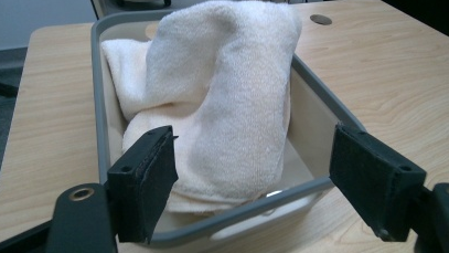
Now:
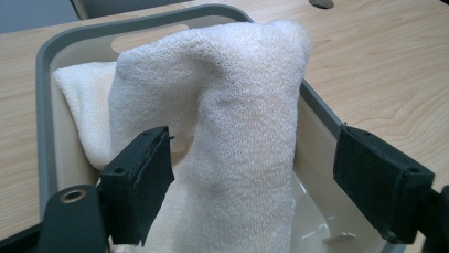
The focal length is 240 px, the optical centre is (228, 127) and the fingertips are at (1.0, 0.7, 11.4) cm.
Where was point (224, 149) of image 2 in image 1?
[234, 81]
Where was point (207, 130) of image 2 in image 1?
[222, 71]
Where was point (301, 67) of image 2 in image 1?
[293, 35]
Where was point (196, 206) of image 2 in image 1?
[206, 135]
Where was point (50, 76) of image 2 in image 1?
[99, 45]
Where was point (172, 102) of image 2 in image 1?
[197, 53]
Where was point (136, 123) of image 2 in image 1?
[167, 69]
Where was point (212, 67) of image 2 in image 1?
[228, 26]
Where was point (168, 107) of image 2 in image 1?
[193, 57]
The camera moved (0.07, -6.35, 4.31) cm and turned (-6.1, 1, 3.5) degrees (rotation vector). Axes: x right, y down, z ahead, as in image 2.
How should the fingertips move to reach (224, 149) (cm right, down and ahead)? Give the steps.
Same point in image 1: (234, 81)
Lens distortion: small
Corrected for the turn = (234, 81) rotated by (6.1, -1, -3.5) degrees = (226, 54)
Parallax in y = 54 - 149 = -95 px
Pixels from centre = 54 - 127 = -73 px
Depth = (focal length * move down - pixels from centre * move ahead) / parallax = (240 * (-6.35) - (-73) * 4.31) / (-95) = (-1524 - (-314.63)) / (-95) = -1209.37 / (-95) = 12.7 cm
Right of the camera = (x - centre x) * depth / focal length = (224 - 228) * 12.7 / 240 = -0.2 cm
Down from the camera = (y - centre y) * depth / focal length = (149 - 127) * 12.7 / 240 = 1.2 cm
From the fingertips = (right, down, depth) - fingertips = (-0.2, 1.2, 12.7) - (1.0, 0.7, 11.4) = (-1.2, 0.5, 1.3) cm
Between the fingers? maybe
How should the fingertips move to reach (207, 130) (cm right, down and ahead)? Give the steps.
Same point in image 1: (222, 71)
Lens distortion: small
Corrected for the turn = (222, 71) rotated by (6.1, -1, -3.5) degrees = (213, 44)
Parallax in y = 44 - 130 = -86 px
Pixels from centre = 44 - 127 = -83 px
Depth = (focal length * move down - pixels from centre * move ahead) / parallax = (240 * (-6.35) - (-83) * 4.31) / (-86) = (-1524 - (-357.73)) / (-86) = -1166.27 / (-86) = 13.6 cm
Right of the camera = (x - centre x) * depth / focal length = (207 - 228) * 13.6 / 240 = -1.2 cm
Down from the camera = (y - centre y) * depth / focal length = (130 - 127) * 13.6 / 240 = 0.2 cm
From the fingertips = (right, down, depth) - fingertips = (-1.2, 0.2, 13.6) - (1.0, 0.7, 11.4) = (-2.2, -0.5, 2.2) cm
Between the fingers? no
